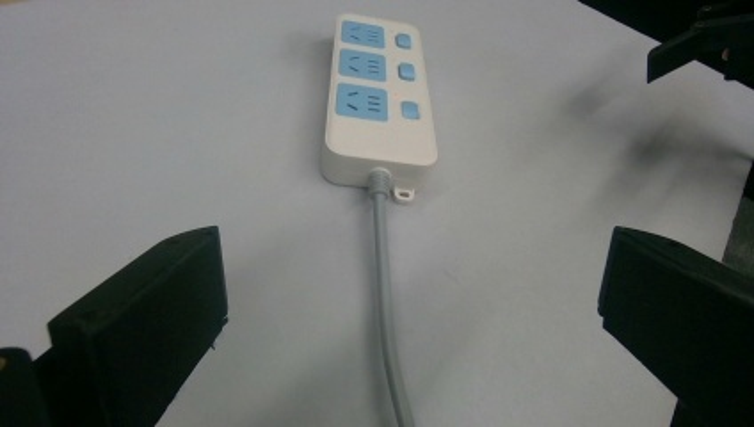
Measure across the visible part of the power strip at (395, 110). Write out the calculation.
Physical size ≈ 7.0 cm
Edge pixels: (329, 103), (432, 114)
Size in the image = √((432 - 329)² + (114 - 103)²) = 104 px
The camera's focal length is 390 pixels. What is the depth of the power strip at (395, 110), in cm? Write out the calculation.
Depth = focal length × physical size / size in the image = 390 × 7.0 / 104 = 26.2 cm
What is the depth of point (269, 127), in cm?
26.8
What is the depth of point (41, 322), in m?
0.17
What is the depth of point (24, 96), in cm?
24.3
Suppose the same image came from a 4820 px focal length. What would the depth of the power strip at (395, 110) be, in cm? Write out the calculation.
Depth = focal length × physical size / size in the image = 4820 × 7.0 / 104 = 324.4 cm
